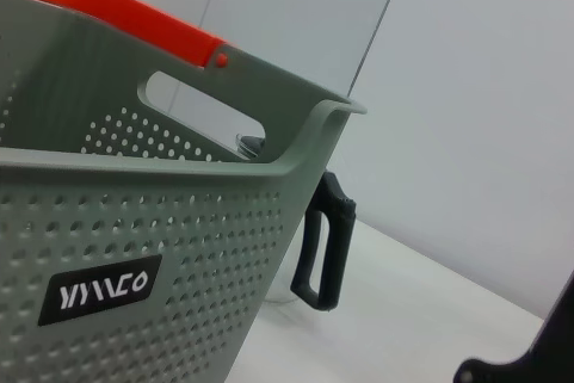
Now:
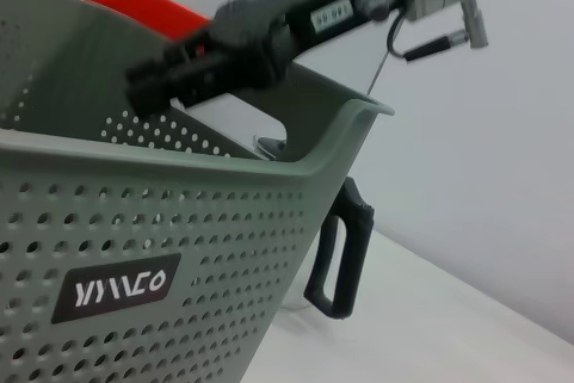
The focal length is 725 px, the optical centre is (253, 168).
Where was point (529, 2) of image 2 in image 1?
out of view
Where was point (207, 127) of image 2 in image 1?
[188, 128]
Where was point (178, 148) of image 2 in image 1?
[161, 151]
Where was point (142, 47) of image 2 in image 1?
[123, 52]
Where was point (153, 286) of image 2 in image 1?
[135, 287]
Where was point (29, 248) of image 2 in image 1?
[13, 256]
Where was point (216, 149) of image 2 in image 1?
[198, 150]
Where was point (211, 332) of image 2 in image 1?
[196, 328]
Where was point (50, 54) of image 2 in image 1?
[33, 62]
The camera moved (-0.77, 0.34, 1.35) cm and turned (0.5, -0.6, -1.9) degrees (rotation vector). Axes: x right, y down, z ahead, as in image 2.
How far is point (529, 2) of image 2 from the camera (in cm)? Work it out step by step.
In image 1: out of view, so can't triangulate
Depth by eye: about 88.1 cm
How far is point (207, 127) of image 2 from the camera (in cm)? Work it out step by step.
In image 1: (188, 128)
Lens distortion: small
With the camera's turn undone = (188, 128) rotated by (-0.5, 0.6, 1.9) degrees = (197, 132)
Disparity in x = 197 - 207 = -10 px
Pixels from centre = 197 - 253 = -56 px
Depth = (focal length * move right - pixels from centre * move ahead) / disparity = (725 * (-0.77) - (-56) * 1.35) / (-10) = (-558.25 - (-75.6)) / (-10) = -482.65 / (-10) = 48.3 cm
